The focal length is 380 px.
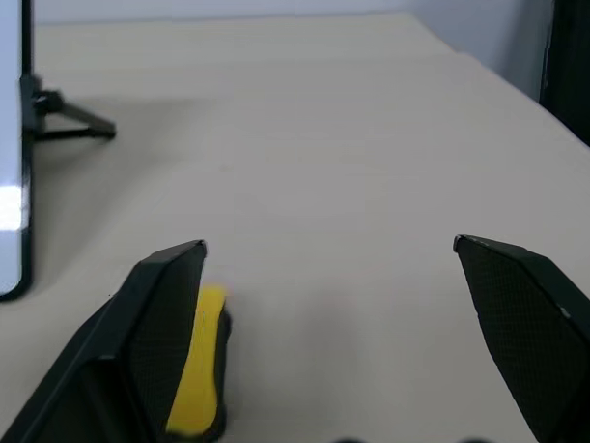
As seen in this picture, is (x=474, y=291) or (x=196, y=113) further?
(x=196, y=113)

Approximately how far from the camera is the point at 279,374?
161mm

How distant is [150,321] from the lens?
0.067 meters

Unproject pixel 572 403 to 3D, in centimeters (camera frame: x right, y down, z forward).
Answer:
(4.6, 3.0, 6.3)

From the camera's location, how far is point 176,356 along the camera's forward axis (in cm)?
8.0

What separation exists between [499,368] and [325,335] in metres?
0.098

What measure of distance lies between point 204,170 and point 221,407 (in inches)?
6.46

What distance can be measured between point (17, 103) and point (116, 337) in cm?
22.4

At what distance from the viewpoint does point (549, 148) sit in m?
0.301

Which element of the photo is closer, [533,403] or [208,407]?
[533,403]

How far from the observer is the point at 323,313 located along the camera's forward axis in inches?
7.18

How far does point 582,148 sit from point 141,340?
14.08 inches

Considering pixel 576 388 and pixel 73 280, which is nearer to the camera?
pixel 576 388

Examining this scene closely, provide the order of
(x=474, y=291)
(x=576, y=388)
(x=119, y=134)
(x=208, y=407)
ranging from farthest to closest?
(x=119, y=134) → (x=208, y=407) → (x=474, y=291) → (x=576, y=388)

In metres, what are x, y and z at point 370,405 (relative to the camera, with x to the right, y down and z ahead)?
(0.030, 0.073, 0.151)

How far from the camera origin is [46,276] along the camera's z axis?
199 mm

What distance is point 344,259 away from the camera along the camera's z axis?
0.207 m

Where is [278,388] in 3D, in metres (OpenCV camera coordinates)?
(-0.007, 0.069, 0.157)

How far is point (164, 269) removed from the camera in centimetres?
7.5

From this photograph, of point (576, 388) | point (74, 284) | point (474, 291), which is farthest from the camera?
point (74, 284)

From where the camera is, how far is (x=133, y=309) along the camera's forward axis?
0.065m

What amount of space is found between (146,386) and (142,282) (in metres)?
0.018

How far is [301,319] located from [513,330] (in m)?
0.113
